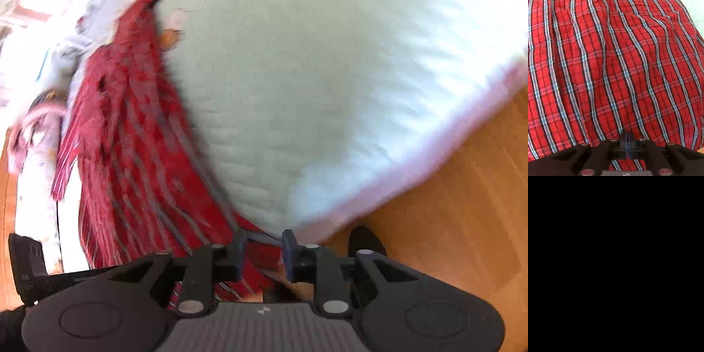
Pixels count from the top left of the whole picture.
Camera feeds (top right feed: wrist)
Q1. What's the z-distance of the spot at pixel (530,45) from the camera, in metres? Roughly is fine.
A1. around 0.13 metres

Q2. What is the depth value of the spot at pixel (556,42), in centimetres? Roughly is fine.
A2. around 14 centimetres

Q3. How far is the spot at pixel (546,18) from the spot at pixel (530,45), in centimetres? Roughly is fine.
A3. around 4 centimetres

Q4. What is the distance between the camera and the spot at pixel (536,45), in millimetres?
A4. around 128 millimetres

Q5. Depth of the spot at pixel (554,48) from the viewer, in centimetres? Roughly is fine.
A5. around 13 centimetres

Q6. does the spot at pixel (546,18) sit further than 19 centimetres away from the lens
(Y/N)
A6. N

